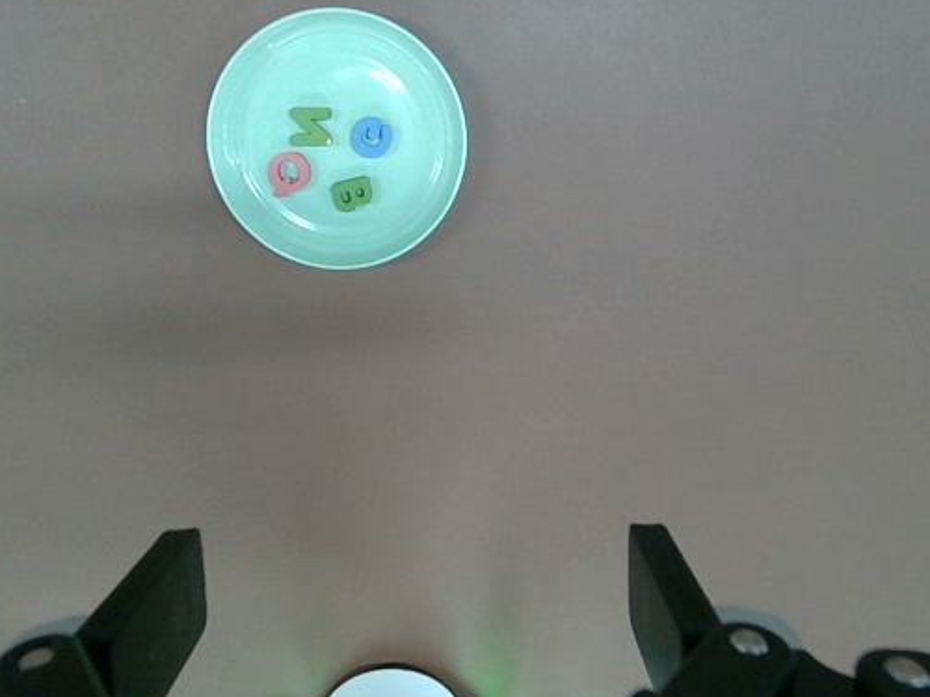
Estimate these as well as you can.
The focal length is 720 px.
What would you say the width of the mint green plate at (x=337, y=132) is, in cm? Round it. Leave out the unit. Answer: 20
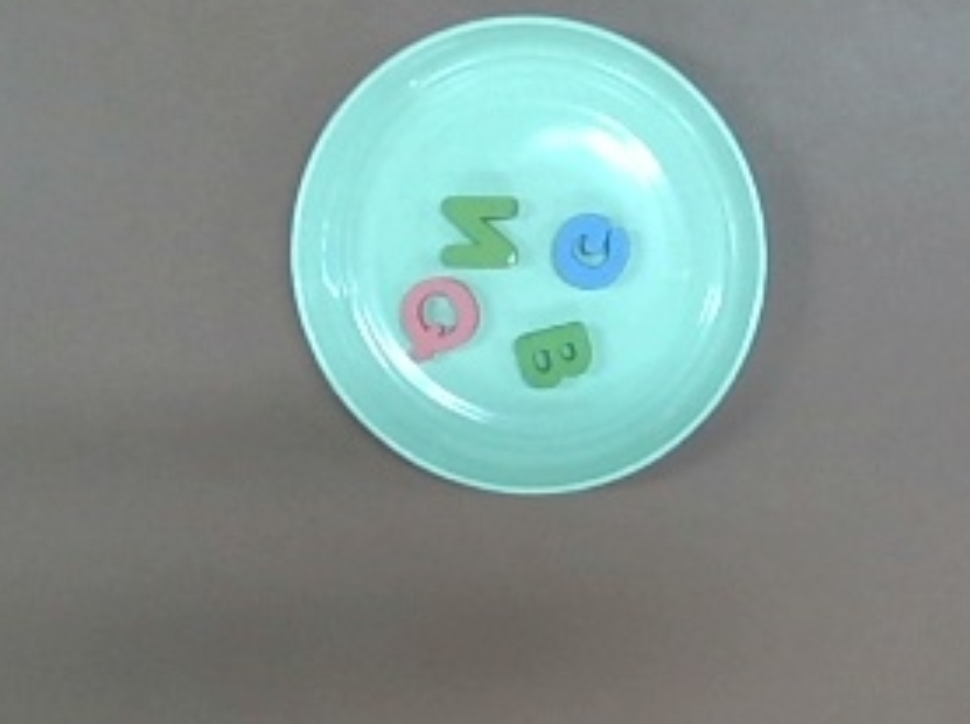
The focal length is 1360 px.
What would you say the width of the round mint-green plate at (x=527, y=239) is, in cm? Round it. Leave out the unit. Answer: 20
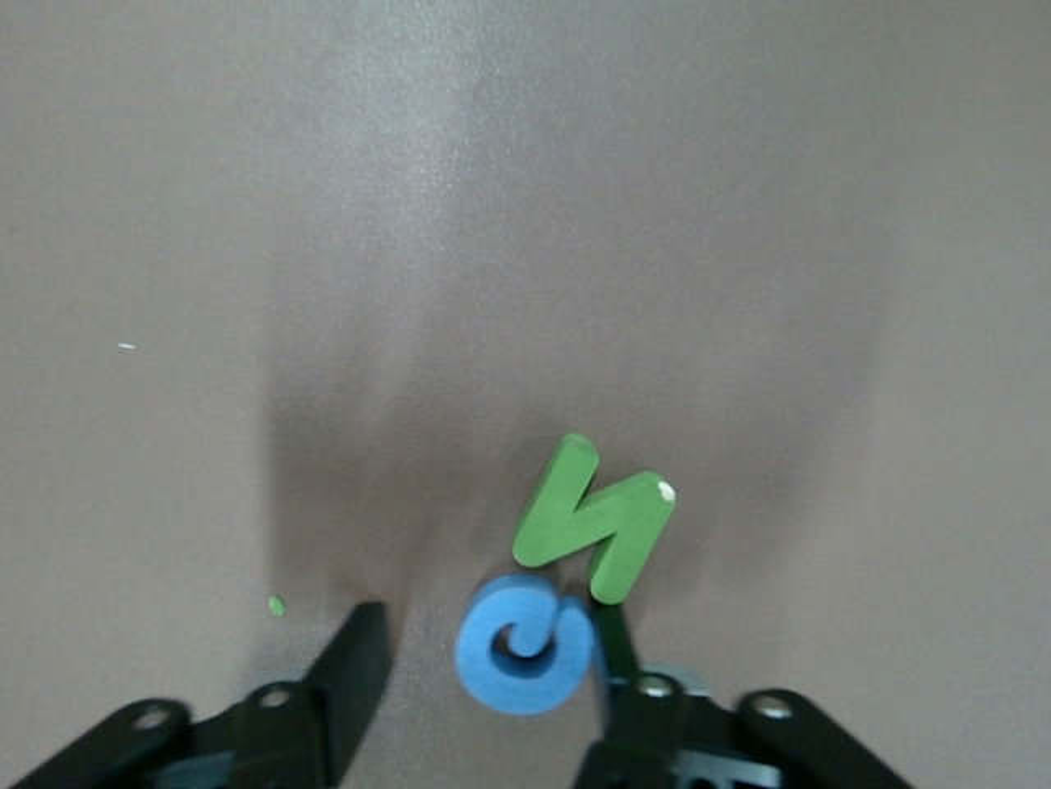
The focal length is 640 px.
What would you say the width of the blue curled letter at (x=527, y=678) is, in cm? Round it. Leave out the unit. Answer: 3
